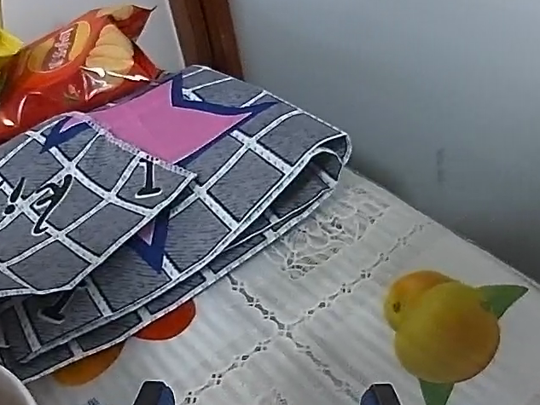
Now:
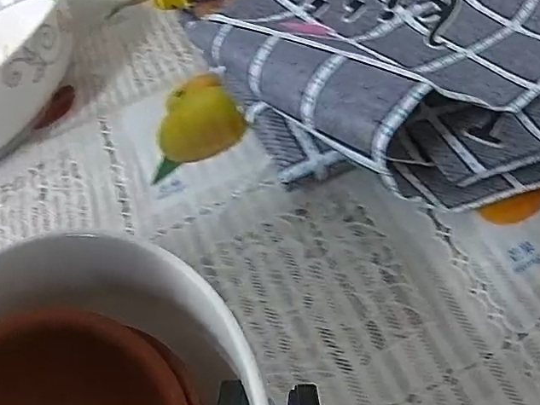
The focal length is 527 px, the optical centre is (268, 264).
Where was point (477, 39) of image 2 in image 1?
[74, 218]
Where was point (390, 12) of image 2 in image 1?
[12, 205]
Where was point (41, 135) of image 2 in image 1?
out of view
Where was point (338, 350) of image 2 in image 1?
out of view
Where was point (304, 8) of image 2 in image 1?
out of view
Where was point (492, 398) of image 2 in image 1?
out of view
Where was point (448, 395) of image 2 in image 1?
out of view
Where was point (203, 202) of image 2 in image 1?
out of view
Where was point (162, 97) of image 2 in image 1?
out of view
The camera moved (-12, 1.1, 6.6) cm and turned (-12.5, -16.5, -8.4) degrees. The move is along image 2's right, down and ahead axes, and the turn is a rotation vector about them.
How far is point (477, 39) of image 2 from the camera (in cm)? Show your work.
Same point in image 1: (74, 218)
Lens distortion: too large to triangulate
Depth by eye ≈ 22.7 cm
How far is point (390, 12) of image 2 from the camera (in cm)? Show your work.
Same point in image 1: (12, 205)
Lens distortion: too large to triangulate
Depth by eye ≈ 24.2 cm
